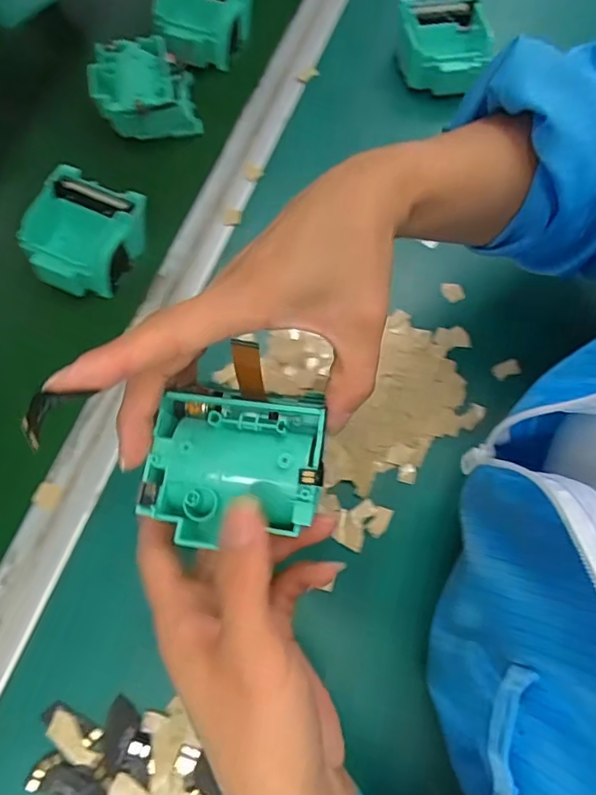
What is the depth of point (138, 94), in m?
0.43
